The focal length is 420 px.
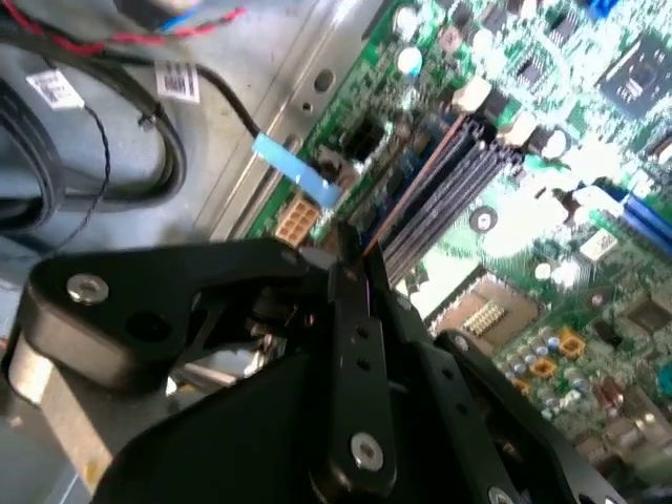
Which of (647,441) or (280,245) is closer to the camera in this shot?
(280,245)

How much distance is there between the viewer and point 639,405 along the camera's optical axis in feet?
0.735

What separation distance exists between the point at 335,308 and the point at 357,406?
29 millimetres

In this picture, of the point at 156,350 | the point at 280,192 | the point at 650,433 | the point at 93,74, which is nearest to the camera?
the point at 156,350

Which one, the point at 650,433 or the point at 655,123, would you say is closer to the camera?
the point at 655,123

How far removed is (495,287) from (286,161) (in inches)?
4.43

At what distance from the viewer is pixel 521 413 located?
9.2 cm

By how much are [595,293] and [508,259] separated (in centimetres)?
5.0

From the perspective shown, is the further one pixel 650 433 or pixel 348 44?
pixel 650 433

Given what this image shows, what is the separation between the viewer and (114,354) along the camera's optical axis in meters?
0.061

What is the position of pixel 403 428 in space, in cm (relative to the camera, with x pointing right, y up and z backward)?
(1.3, -3.3, -7.7)

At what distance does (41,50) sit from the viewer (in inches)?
4.99

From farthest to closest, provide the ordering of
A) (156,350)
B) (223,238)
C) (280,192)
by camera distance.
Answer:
(223,238)
(280,192)
(156,350)

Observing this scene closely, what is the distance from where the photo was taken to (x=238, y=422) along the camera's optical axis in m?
0.064

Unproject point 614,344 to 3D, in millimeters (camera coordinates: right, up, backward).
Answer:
(139, -46, -203)

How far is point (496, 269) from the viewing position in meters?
0.188

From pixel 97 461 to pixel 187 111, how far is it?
0.142 metres

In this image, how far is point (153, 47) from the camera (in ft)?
0.503

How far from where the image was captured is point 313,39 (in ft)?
0.499

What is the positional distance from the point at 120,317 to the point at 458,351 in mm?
80

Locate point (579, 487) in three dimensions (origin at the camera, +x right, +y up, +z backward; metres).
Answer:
(0.045, -0.044, -0.076)

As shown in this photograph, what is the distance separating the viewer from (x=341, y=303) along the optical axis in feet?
0.317

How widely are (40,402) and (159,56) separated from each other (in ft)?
0.437
